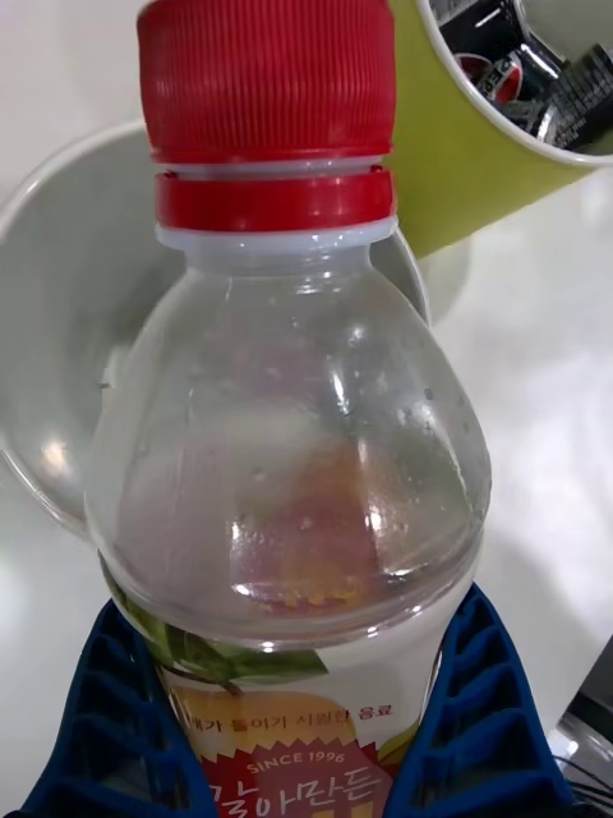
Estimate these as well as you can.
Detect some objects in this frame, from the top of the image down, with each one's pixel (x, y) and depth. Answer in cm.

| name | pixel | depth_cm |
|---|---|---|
| black can | [489, 31] | 33.4 |
| black can | [522, 74] | 36.9 |
| black can | [581, 96] | 32.5 |
| green bucket | [460, 166] | 32.2 |

